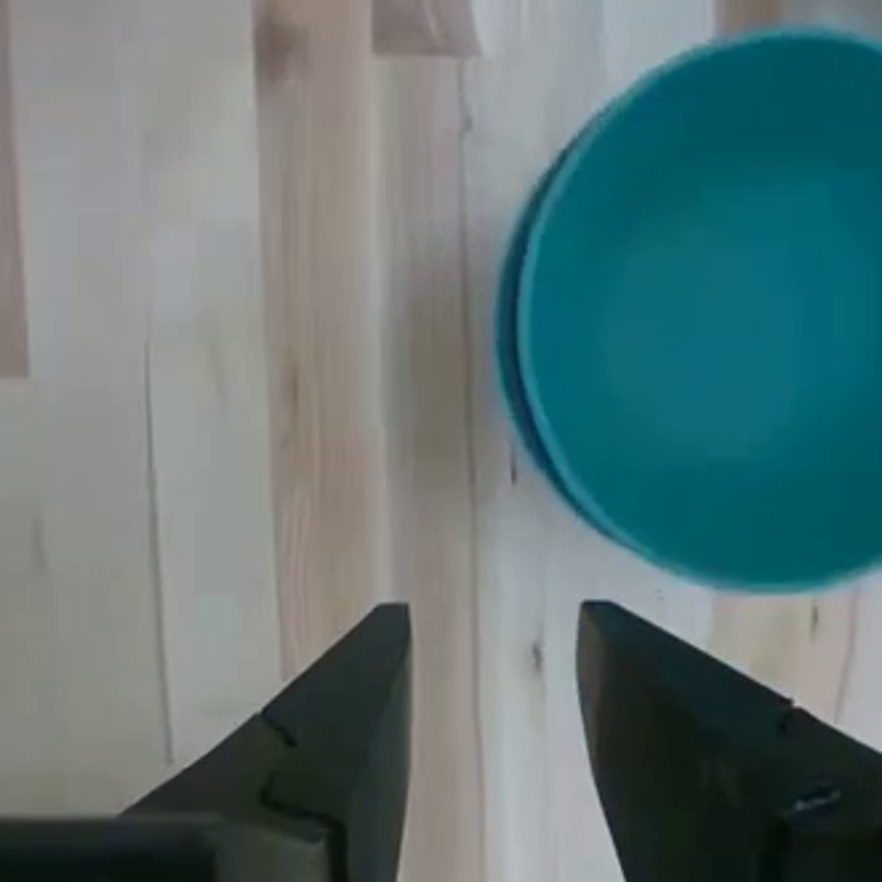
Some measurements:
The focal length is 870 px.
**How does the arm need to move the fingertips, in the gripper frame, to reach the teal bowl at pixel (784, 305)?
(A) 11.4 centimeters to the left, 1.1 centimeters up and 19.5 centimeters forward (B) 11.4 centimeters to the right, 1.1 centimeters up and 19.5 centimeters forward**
B

